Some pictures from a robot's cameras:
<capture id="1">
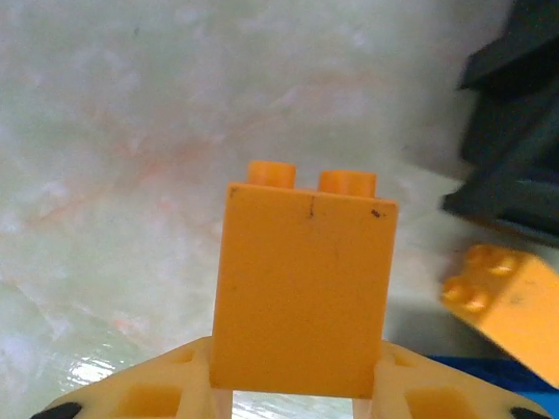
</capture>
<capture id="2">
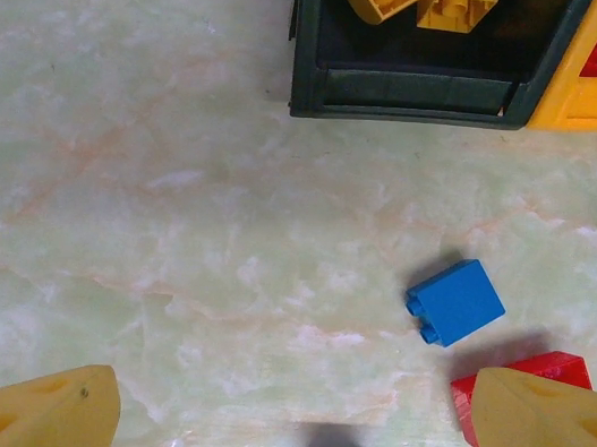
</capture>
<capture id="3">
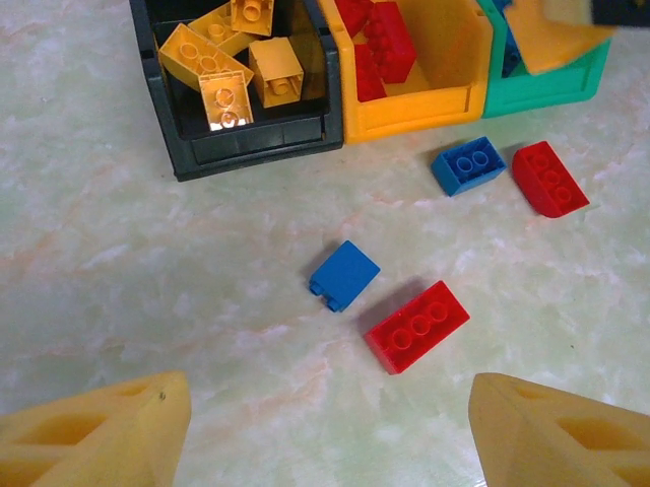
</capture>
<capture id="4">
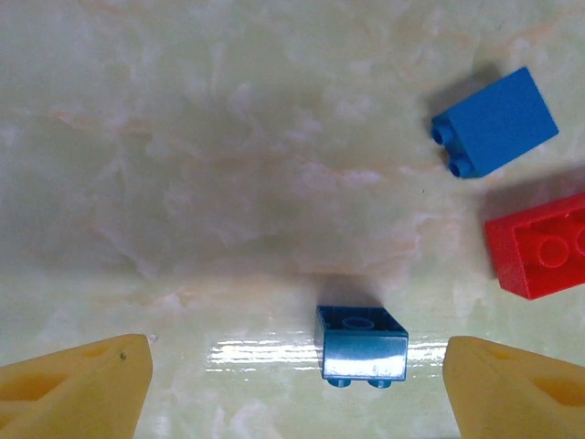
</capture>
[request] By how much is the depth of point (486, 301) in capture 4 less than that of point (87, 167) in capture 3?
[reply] 119 mm
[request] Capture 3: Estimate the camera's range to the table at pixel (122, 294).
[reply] roughly 258 mm
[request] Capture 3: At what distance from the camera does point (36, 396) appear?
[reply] roughly 230 mm
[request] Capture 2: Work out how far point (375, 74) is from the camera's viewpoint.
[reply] roughly 205 mm
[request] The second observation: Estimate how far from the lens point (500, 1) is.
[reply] roughly 236 mm
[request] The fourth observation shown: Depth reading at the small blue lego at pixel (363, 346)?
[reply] roughly 133 mm
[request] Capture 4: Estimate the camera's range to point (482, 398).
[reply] roughly 76 mm
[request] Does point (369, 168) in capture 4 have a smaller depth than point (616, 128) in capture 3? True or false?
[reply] true
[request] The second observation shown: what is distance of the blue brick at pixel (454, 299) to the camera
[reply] roughly 228 mm
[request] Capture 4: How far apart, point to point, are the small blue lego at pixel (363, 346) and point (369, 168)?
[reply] roughly 76 mm
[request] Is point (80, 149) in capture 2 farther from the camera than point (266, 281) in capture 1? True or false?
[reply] true
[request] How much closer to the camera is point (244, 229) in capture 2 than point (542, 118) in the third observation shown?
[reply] 136 mm
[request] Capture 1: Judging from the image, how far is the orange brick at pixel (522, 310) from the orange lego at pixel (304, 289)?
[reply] roughly 101 mm
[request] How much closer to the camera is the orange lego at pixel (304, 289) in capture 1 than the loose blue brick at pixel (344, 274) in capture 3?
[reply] 195 mm
